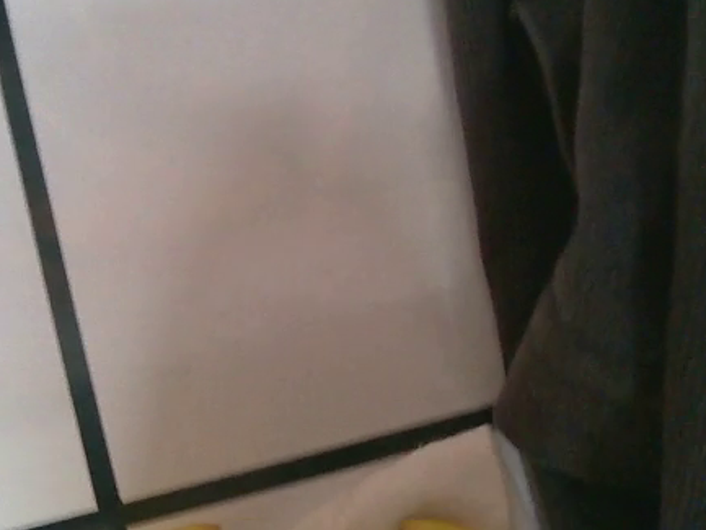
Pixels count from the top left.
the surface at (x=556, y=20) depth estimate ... 92 mm
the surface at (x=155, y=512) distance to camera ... 95 mm
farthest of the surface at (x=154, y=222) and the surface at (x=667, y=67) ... the surface at (x=154, y=222)
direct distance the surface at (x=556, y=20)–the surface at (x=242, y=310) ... 61 mm
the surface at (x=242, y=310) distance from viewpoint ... 101 mm
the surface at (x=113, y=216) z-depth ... 102 mm
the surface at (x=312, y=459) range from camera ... 98 mm
